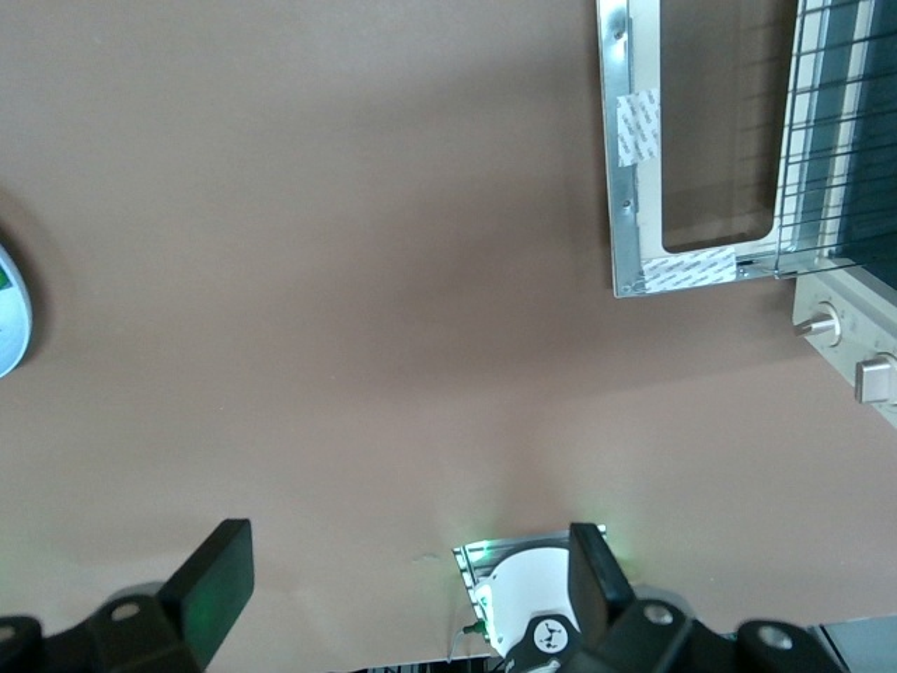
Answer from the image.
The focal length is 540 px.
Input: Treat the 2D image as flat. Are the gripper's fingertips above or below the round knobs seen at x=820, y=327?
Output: below
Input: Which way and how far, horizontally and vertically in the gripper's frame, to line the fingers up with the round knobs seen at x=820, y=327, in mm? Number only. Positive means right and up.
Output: [296, 27]
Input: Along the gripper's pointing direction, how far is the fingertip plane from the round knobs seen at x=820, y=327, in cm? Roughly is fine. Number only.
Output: 27
